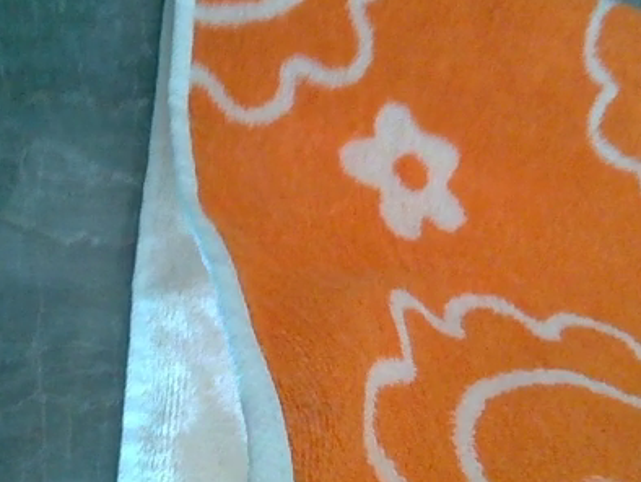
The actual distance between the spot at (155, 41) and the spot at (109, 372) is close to 0.106 metres.
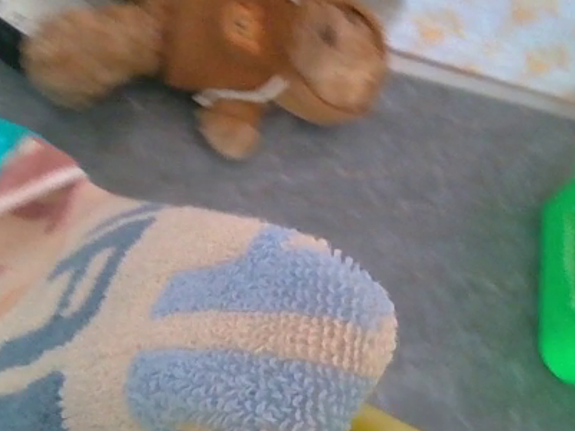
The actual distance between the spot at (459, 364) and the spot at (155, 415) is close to 0.471 metres.
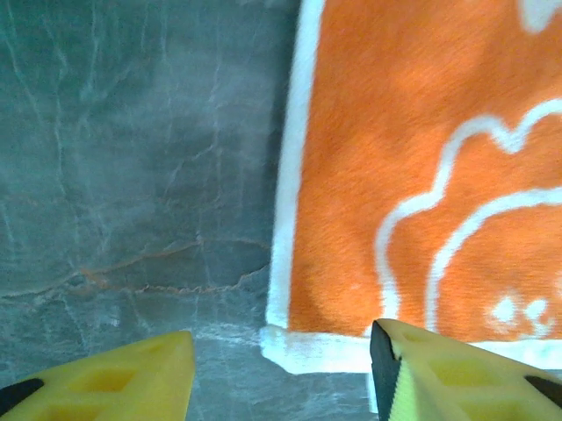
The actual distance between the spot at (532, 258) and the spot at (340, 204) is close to 0.087 metres.
